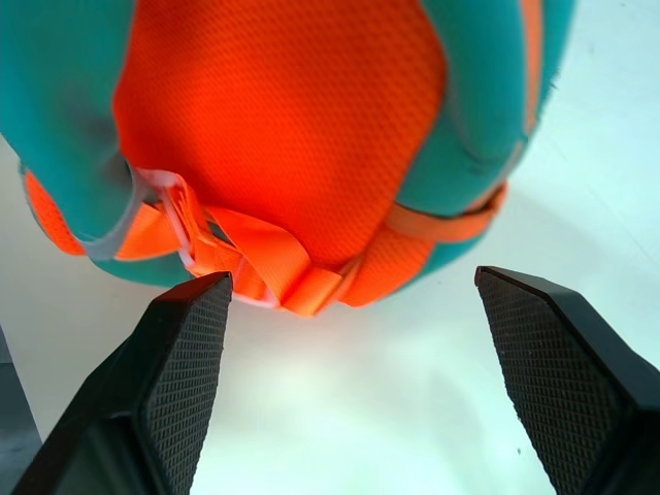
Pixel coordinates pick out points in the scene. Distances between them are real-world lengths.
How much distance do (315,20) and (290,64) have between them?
11 millimetres

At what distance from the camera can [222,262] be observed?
127mm

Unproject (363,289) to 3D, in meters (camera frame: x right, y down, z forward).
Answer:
(0.012, 0.013, 0.126)

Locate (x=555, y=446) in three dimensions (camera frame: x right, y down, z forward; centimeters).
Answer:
(4.1, 3.5, 7.1)

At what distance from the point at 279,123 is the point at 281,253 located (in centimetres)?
3.9

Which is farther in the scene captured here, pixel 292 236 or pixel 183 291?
pixel 292 236

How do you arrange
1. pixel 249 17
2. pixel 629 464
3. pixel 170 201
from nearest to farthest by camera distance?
pixel 629 464, pixel 249 17, pixel 170 201

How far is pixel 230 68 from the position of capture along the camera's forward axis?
0.295 ft

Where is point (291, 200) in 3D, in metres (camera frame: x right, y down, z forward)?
(-0.009, -0.013, 0.112)

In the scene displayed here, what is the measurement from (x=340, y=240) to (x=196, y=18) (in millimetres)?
63

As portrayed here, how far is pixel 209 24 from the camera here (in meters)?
0.085

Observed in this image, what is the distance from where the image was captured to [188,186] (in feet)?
0.373

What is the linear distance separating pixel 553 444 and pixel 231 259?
94 millimetres

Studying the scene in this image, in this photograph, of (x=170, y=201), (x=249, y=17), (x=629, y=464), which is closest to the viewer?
(x=629, y=464)

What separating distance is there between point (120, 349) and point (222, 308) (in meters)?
0.031

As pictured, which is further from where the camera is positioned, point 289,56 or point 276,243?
point 276,243

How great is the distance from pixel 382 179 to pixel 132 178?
64mm

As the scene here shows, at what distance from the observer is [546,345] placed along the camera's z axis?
2.93 inches

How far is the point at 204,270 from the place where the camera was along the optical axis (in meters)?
0.129

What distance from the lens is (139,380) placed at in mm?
61

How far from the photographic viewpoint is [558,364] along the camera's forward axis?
0.070 metres

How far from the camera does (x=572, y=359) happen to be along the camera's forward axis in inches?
2.64

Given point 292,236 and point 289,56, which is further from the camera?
point 292,236
